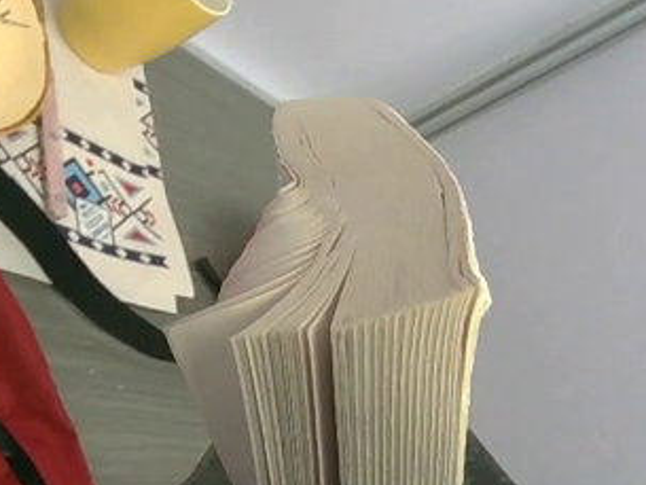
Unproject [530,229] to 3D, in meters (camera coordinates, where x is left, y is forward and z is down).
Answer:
(-0.219, 0.870, -0.013)

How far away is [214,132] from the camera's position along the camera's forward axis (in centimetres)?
73.0

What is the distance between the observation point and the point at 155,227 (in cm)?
59.2

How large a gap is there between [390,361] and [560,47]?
34.36 inches

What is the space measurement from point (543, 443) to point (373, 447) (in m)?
0.756

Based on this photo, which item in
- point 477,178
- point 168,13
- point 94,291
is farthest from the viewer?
point 477,178

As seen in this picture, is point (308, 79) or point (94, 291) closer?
point (94, 291)

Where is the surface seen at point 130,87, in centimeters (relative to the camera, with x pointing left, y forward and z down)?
(14.3, 65.0, -11.4)

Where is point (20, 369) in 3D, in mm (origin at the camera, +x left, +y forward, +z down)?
(145, 404, 62)

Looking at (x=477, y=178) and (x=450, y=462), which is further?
(x=477, y=178)

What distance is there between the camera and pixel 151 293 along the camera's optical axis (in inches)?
21.72

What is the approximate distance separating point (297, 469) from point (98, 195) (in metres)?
0.495

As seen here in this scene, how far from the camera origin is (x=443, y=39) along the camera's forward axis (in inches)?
34.19

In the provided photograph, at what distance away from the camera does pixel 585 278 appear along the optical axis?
821mm

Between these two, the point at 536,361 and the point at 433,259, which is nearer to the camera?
the point at 433,259

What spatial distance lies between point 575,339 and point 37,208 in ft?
1.767

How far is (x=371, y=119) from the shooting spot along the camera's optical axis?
13.3 cm

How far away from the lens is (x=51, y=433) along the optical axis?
408mm

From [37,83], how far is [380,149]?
0.444m

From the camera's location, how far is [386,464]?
8.9 cm

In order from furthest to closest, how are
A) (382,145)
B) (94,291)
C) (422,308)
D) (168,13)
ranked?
(168,13) → (94,291) → (382,145) → (422,308)

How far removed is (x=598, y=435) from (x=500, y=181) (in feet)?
0.965

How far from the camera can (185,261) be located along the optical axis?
0.593 metres
